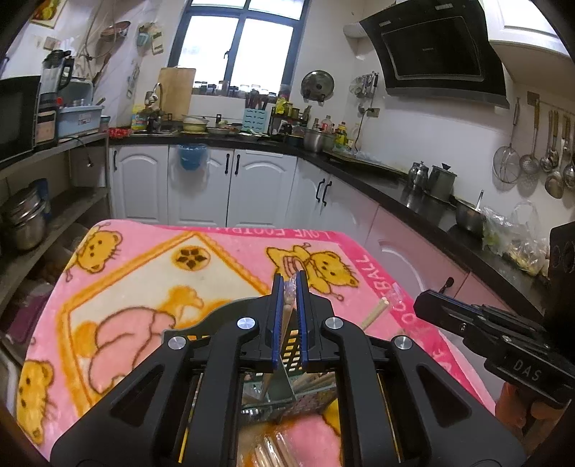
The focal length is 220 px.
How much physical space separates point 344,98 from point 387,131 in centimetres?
69.1

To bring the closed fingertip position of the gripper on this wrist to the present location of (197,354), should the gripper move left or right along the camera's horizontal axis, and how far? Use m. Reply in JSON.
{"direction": "left", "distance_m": 0.032}

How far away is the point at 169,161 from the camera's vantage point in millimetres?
1170

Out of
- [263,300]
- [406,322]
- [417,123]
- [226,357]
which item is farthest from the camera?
[417,123]

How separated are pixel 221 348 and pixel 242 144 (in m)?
1.348

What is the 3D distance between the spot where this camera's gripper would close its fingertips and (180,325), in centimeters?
26.8

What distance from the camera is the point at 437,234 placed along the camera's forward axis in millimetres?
454

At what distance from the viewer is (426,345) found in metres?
0.317

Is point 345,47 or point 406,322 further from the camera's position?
point 345,47

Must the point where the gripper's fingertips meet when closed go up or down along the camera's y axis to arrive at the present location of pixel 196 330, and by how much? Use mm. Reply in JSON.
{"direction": "down", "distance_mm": 59}

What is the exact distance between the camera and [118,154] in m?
1.034

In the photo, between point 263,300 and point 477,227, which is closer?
point 263,300

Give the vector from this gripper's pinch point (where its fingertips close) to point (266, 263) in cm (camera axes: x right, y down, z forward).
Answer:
(-4.7, 4.5, 37.4)

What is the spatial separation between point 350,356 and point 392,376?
1.8cm

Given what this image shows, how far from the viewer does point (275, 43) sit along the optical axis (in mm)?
1494

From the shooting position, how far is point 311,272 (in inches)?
20.04

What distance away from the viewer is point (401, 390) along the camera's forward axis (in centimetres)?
4.7

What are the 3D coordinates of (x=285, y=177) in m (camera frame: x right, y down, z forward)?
(-0.014, -0.333, 1.432)

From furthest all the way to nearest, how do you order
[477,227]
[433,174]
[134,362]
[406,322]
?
[433,174] → [477,227] → [406,322] → [134,362]

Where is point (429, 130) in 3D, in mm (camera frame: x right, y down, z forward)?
(825, -570, 1001)

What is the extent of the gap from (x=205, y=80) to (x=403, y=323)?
6.750ft

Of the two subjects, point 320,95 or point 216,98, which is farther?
point 320,95

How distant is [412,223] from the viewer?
54.1cm

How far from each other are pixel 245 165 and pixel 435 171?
3.528 feet

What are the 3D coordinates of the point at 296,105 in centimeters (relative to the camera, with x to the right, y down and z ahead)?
(8.2, -107.2, 172.3)

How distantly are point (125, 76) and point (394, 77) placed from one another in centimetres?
191.6

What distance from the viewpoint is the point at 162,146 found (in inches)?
43.97
